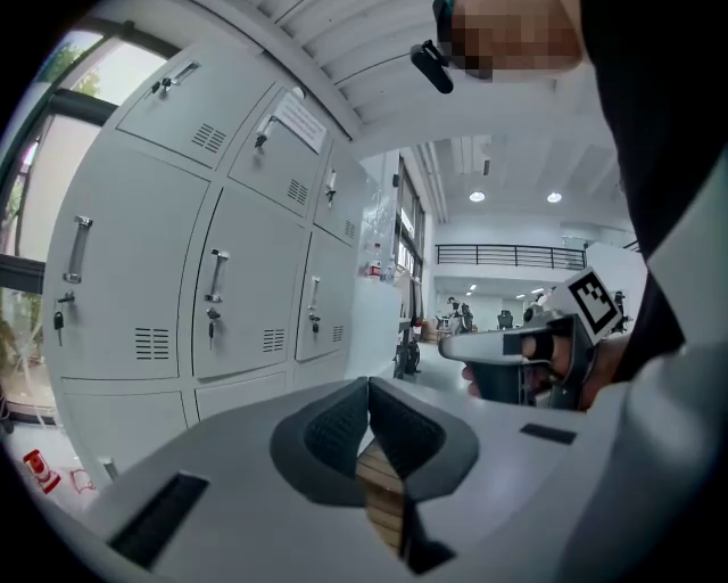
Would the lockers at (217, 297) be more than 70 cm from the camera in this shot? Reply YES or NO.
NO
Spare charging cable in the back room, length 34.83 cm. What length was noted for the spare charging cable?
34.83 cm
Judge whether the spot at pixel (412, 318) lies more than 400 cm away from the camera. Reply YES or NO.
NO
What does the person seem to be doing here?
Someone seems to be using hand-held grippers next to some lockers, but the exact task isn't clear.
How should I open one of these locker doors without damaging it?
Unlock it, then pull the handle gently.
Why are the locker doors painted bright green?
They aren't green, the locker doors are light grey or white.
